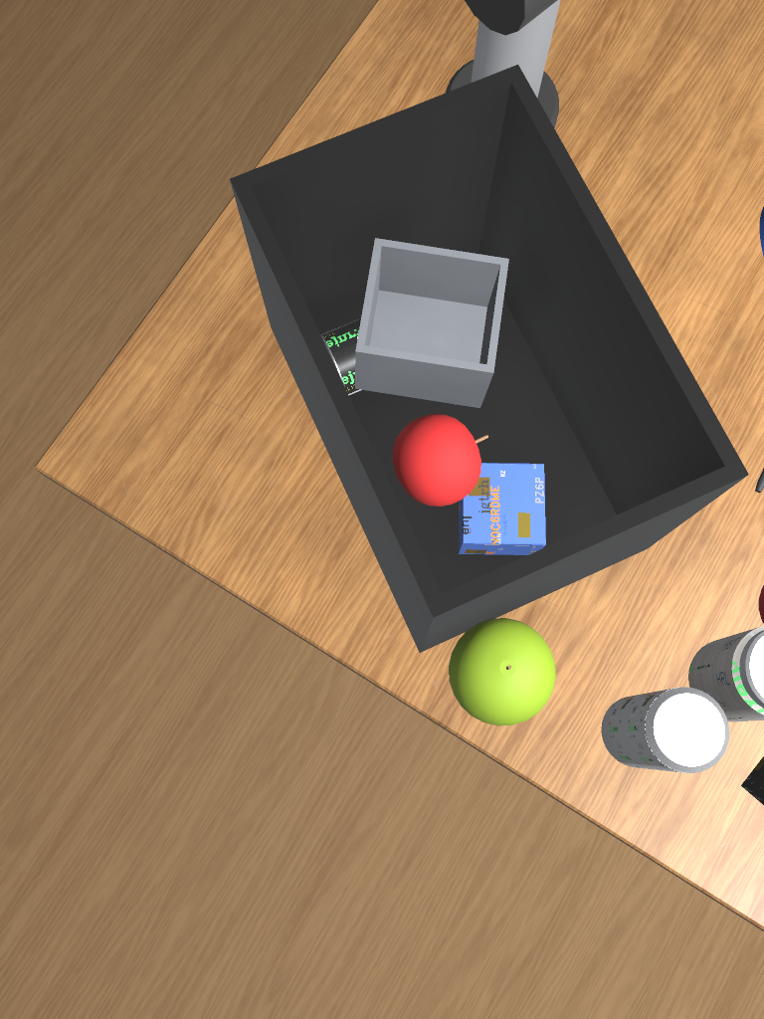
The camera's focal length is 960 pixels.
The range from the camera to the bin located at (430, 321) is 74.6 cm.
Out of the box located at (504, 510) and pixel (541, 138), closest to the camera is pixel (541, 138).
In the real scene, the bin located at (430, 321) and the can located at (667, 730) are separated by 35.0 cm, point to point.
